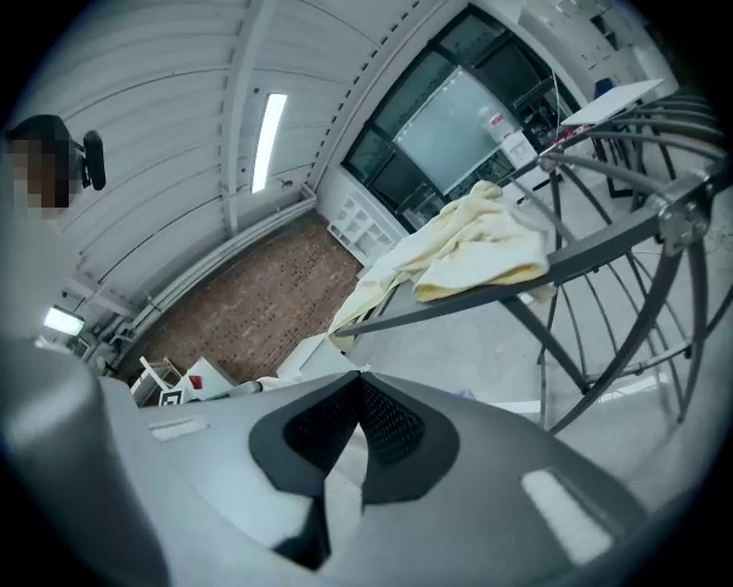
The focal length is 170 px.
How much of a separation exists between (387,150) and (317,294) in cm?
279.2

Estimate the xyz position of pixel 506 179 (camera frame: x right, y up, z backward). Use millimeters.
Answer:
(1964, 1492, -1729)

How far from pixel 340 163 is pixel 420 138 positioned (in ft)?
5.15

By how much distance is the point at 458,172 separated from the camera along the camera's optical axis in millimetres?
2185

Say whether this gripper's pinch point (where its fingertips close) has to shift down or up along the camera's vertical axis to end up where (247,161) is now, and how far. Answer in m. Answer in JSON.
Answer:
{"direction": "up", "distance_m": 1.618}

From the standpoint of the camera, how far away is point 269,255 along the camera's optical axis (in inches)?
108.64

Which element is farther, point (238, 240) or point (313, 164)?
point (313, 164)

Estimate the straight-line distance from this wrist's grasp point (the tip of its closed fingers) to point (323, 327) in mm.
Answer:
2884

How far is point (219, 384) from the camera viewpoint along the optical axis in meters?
1.35

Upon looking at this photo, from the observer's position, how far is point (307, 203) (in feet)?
10.23

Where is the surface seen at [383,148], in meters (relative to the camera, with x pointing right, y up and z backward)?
(0.334, 2.408, -2.493)

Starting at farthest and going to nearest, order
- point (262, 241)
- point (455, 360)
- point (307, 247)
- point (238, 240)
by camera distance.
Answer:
point (307, 247) > point (262, 241) > point (238, 240) > point (455, 360)

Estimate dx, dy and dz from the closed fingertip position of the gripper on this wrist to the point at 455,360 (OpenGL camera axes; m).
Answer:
(0.661, -0.467, -0.991)

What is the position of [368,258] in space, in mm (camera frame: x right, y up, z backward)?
(97, 648, -3746)

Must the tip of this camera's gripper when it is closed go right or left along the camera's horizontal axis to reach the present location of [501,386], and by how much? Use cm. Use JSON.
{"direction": "right", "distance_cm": 73.6}

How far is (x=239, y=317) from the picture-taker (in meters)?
2.20

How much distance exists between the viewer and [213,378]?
134.0cm

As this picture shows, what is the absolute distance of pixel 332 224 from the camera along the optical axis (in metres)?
3.33

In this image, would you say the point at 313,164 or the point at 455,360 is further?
the point at 313,164

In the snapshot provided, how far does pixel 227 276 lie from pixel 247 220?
1.03 meters

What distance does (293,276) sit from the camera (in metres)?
2.87

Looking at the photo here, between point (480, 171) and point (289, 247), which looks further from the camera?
point (289, 247)

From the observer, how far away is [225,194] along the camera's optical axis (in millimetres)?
1645

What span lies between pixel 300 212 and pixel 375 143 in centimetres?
192.9

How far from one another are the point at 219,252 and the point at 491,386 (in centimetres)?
314.0

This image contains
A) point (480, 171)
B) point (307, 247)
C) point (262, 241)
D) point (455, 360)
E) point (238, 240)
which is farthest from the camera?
point (307, 247)

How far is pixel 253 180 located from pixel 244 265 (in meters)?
1.41
